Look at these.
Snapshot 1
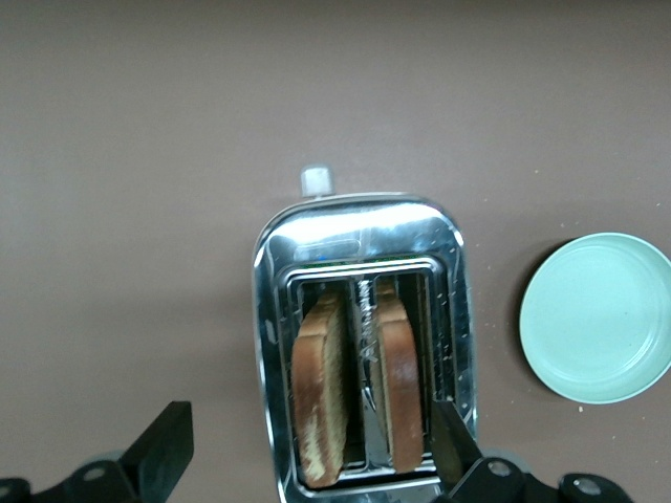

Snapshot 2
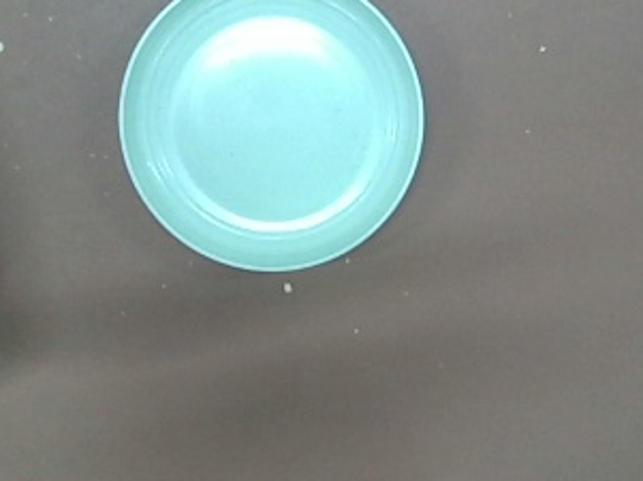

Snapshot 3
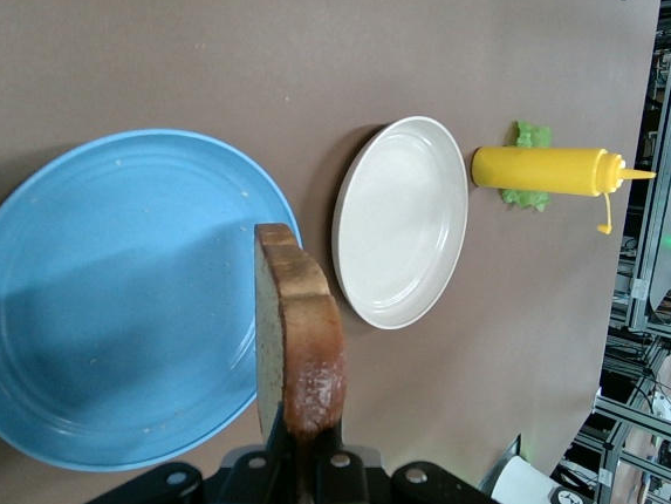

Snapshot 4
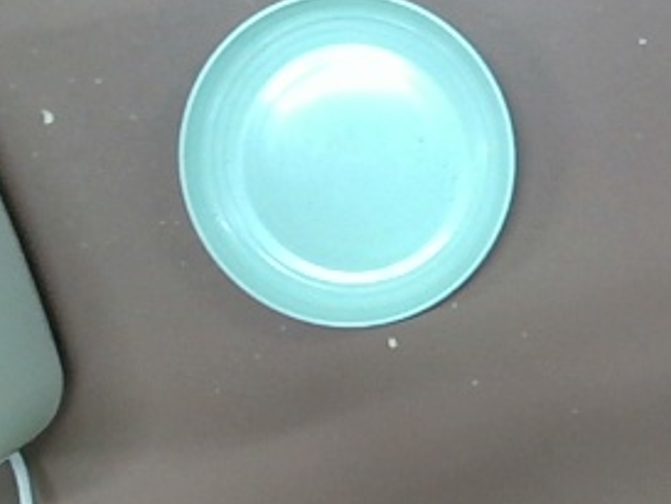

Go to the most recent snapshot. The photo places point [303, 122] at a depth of 582 millimetres.
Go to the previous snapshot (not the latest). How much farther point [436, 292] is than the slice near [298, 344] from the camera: 359 millimetres.
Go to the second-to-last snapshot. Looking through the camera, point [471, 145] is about 532 millimetres away.
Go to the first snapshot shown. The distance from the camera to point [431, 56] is 452 millimetres.
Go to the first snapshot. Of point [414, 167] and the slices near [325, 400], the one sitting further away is point [414, 167].
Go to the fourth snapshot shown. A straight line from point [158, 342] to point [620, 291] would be 294 millimetres long.
